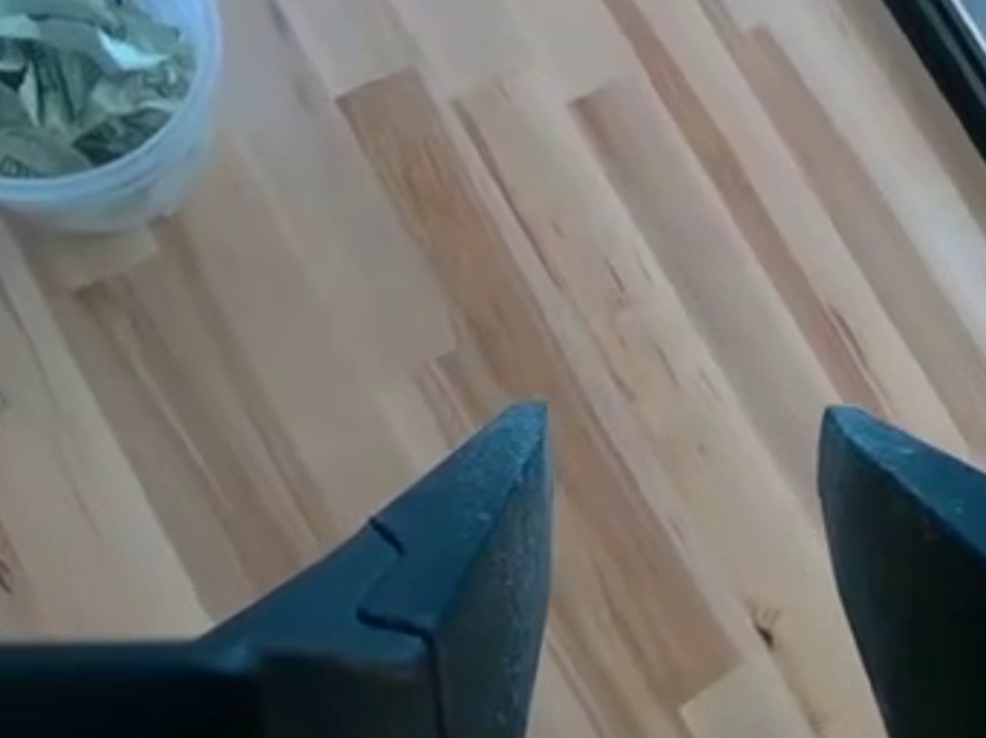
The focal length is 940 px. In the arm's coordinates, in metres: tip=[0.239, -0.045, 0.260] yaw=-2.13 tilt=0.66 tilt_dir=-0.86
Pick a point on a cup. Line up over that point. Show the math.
Cup: pixel (30, 47)
Going straight down, the gripper lands at: (479, 508)
Offset right in the image ≈ -0.159 m
Offset up in the image ≈ 0.141 m
Image right, in the arm's axes = (cos(yaw), sin(yaw)) = (cos(-2.13), sin(-2.13)) = (-0.531, -0.848)
Image up, in the arm's axes = (-sin(yaw), cos(yaw)) = (0.848, -0.531)
Move = offset right × image right + offset up × image up = -0.159 × (-0.531, -0.848) + 0.141 × (0.848, -0.531) = (0.204, 0.060) m
Goal = tip + move = (0.239, -0.045) + (0.204, 0.060) = (0.443, 0.015) m
Distance to move = √(0.204² + 0.060²) = 0.213 m
Lined up before the move (within 0.02 m)? 0.213 ≥ 0.02, so no
